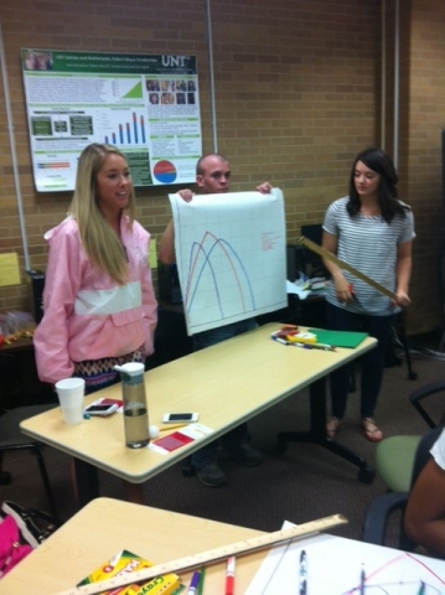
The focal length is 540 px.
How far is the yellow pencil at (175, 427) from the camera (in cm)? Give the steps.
Edge pixels: (159, 429), (189, 424)
Actual span parallel to the image plane ~ 9.2 cm
Apparent span = sqrt((189 - 159)**2 + (429 - 424)**2) = 30 px
Depth = focal length * actual span / apparent span = 540 * 9.2 / 30 = 165.6 cm
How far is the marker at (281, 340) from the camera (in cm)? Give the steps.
Edge pixels: (272, 335), (289, 343)
Actual span parallel to the image plane ~ 8.5 cm
Apparent span = sqrt((289 - 272)**2 + (343 - 335)**2) = 19 px
Depth = focal length * actual span / apparent span = 540 * 8.5 / 19 = 241.6 cm
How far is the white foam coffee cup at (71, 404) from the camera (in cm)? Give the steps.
Edge pixels: (69, 378), (69, 424)
Actual span parallel to the image plane ~ 14.1 cm
Apparent span = 424 - 378 = 46 px
Depth = focal length * actual span / apparent span = 540 * 14.1 / 46 = 165.5 cm
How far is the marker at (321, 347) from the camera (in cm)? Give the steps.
Edge pixels: (307, 344), (335, 348)
Actual span parallel to the image plane ~ 11.9 cm
Apparent span = sqrt((335 - 307)**2 + (348 - 344)**2) = 28 px
Depth = focal length * actual span / apparent span = 540 * 11.9 / 28 = 229.5 cm
